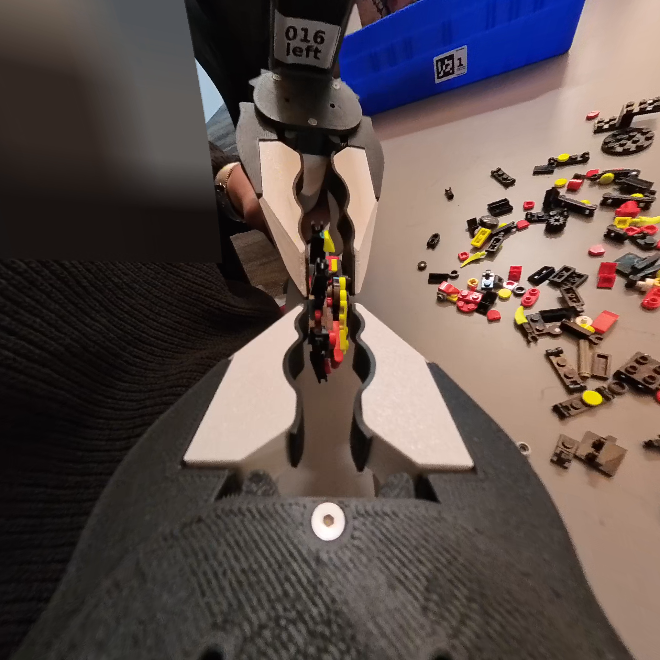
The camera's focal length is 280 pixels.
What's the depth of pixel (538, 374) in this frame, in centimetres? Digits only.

17.6

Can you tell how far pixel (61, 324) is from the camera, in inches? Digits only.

5.7

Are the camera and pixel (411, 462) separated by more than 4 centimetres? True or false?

true

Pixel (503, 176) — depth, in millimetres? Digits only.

267

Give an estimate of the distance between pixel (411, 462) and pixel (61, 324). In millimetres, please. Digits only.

183

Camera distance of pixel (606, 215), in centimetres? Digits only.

21.3

